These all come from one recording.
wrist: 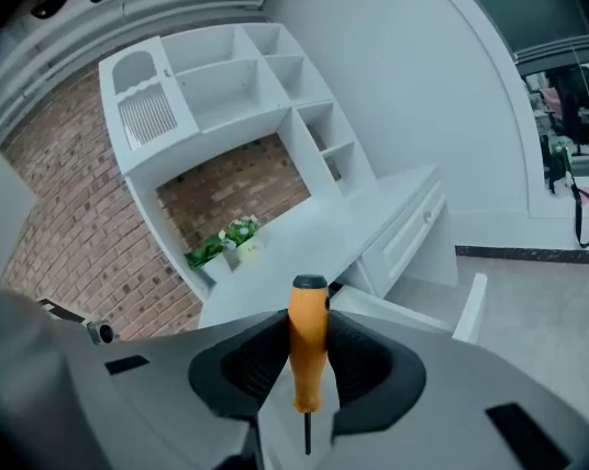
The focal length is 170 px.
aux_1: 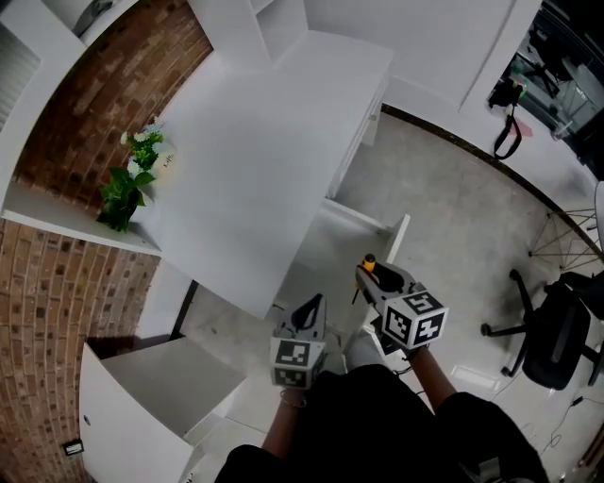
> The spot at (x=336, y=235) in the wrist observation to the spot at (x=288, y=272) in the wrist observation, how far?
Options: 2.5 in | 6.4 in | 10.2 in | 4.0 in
6.4 in
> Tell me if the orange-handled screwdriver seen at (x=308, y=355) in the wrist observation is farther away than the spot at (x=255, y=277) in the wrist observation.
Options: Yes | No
No
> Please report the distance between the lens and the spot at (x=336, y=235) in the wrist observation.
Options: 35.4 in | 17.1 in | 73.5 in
17.1 in
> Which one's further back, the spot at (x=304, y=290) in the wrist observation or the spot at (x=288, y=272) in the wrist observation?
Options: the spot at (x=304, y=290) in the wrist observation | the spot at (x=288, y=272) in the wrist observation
the spot at (x=288, y=272) in the wrist observation
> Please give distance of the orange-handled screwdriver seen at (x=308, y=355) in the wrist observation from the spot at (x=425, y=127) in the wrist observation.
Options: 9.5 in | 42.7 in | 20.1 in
42.7 in
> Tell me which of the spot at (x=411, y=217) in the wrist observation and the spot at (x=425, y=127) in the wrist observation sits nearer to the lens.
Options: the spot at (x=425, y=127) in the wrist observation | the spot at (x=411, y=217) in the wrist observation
the spot at (x=411, y=217) in the wrist observation
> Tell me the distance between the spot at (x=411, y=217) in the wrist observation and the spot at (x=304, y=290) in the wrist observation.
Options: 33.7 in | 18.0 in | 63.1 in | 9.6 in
18.0 in
